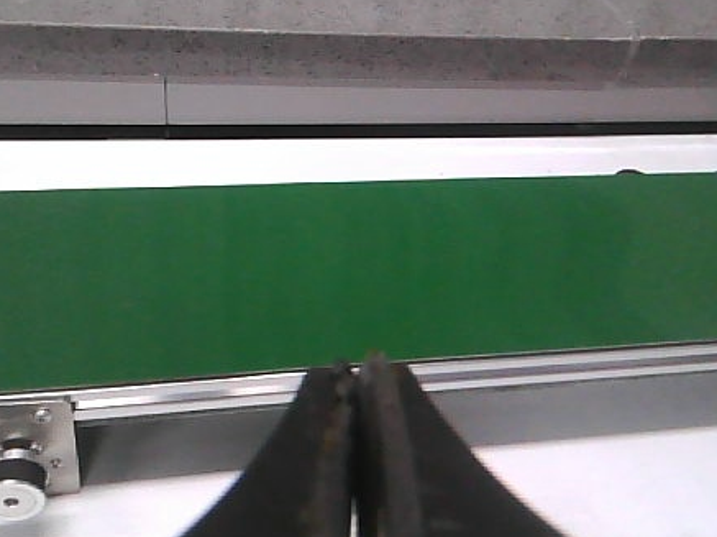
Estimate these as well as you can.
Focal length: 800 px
depth of the surface at 583,64
a: 50.4 inches
b: 25.8 inches
Answer:
b
How far away from the viewer does the surface at 71,59 sit?
a: 23.0 inches
b: 13.8 inches
Answer:
a
What's the z-distance of the surface at 38,214 from the camera?
a: 37.8 inches
b: 17.6 inches
Answer:
b
I'd like the distance from the camera to the surface at 125,434.
a: 67.3 inches
b: 33.7 inches
c: 16.8 inches
d: 134.6 inches
Answer:
c
What is the depth value of the surface at 74,511?
a: 31.2 inches
b: 15.4 inches
Answer:
b
How far is the surface at 133,458 from me, looking through this camera?
a: 71.2 inches
b: 43.7 inches
c: 16.4 inches
d: 26.8 inches
Answer:
c
Say the depth of the surface at 324,217.
a: 35.7 inches
b: 18.5 inches
c: 9.6 inches
Answer:
b
